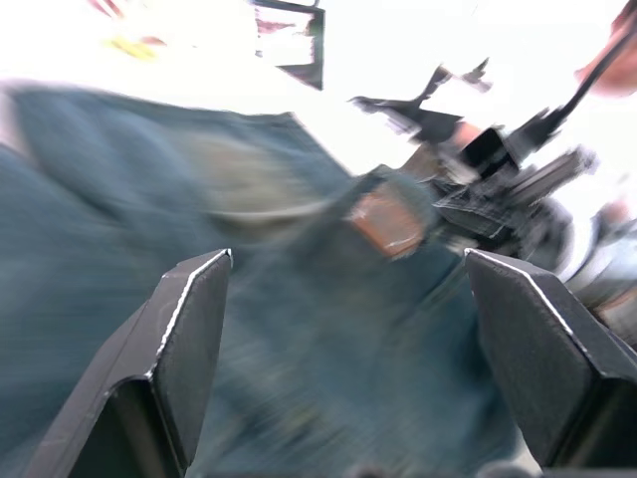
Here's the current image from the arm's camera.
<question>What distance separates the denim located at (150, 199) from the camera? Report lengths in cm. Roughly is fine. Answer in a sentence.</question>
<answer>The estimated depth of the denim located at (150, 199) from the camera is 23 centimetres.</answer>
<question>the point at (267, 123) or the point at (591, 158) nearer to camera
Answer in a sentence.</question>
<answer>Of the two, the point at (267, 123) and the point at (591, 158), the one nearest the camera is the point at (591, 158).</answer>
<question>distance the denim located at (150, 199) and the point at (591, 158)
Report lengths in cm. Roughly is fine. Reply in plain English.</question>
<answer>Straight-line distance, the denim located at (150, 199) to the point at (591, 158): 25 centimetres.</answer>
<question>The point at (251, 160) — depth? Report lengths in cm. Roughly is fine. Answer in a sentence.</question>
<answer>The point at (251, 160) lies at roughly 35 centimetres from the camera.</answer>
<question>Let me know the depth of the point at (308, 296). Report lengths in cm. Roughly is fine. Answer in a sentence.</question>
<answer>The picture puts the point at (308, 296) at a depth of 22 centimetres.</answer>
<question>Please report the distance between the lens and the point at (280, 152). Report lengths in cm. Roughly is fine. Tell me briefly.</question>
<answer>The point at (280, 152) sits 39 centimetres from the camera.</answer>
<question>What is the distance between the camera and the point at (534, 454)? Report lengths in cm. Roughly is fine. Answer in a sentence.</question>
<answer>From the viewpoint of this photo, the point at (534, 454) is 7 centimetres away.</answer>
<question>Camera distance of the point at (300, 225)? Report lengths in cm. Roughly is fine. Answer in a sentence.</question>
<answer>From where the picture was taken, the point at (300, 225) is about 27 centimetres away.</answer>
